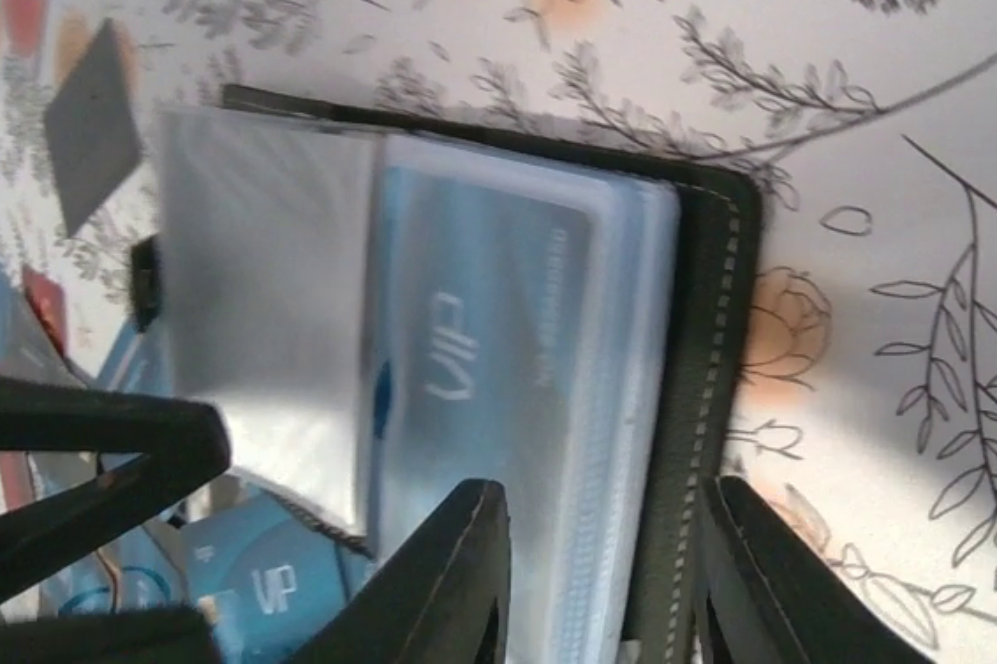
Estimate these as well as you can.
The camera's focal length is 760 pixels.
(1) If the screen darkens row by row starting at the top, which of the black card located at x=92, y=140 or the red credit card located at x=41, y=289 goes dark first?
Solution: The black card.
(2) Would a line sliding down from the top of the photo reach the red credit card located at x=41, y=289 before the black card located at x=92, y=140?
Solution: No.
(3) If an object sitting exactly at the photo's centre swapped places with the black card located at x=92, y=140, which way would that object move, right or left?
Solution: Left.
